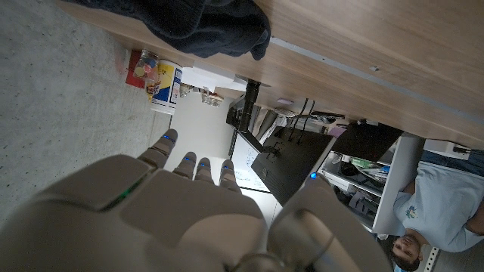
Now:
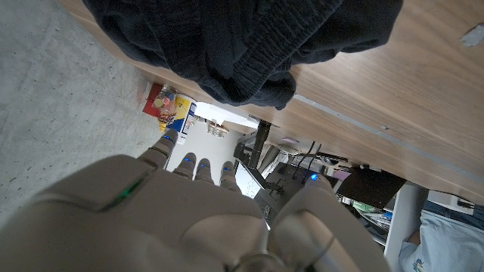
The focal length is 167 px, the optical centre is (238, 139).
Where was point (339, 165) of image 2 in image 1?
[337, 123]
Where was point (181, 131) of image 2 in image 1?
[169, 101]
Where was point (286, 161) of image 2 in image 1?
[284, 125]
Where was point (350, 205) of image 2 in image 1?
[349, 162]
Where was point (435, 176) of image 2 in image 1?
[431, 123]
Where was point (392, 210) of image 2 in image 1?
[389, 163]
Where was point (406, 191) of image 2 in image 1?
[405, 141]
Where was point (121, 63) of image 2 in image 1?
[86, 26]
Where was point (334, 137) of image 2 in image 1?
[325, 89]
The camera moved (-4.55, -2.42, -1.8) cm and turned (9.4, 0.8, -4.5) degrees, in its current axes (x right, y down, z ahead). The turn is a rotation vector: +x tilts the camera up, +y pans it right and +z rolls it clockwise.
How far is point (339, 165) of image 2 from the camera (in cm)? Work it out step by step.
Match in image 1: (337, 123)
Lens distortion: small
Without the rotation = (337, 123) rotated by (-9.4, -0.8, 4.5) degrees = (334, 158)
Parallax in y = 158 - 165 = -7 px, too small to triangulate
Estimated depth ≈ 118.1 cm
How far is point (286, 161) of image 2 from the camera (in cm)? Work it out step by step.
Match in image 1: (284, 125)
Lens distortion: small
Without the rotation = (284, 125) rotated by (-9.4, -0.8, 4.5) degrees = (281, 156)
Parallax in x = 281 - 286 = -5 px, too small to triangulate
Estimated depth ≈ 163.1 cm
